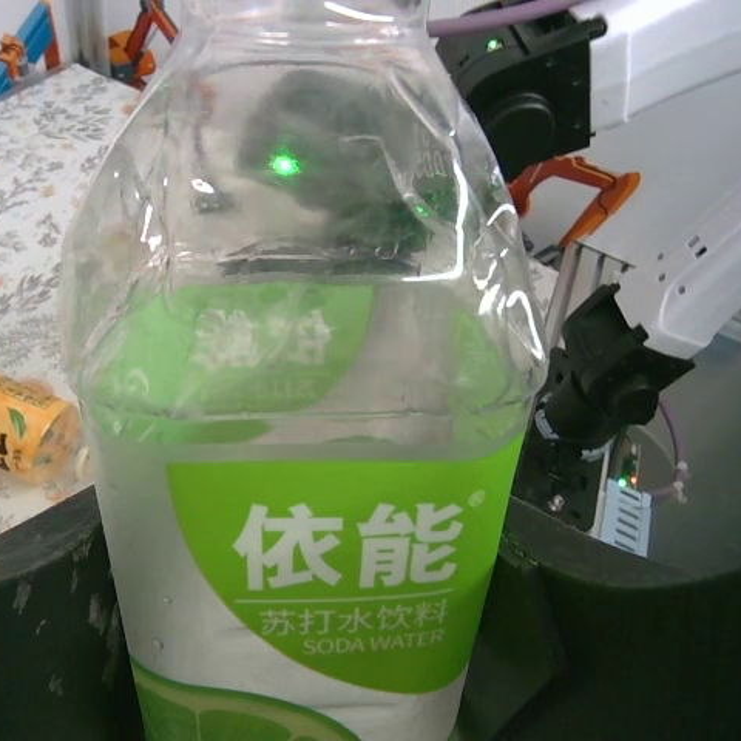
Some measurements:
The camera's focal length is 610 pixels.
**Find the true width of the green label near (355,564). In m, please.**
The green label near (355,564): about 0.04 meters.

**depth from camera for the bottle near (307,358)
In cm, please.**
Estimated at 6 centimeters.

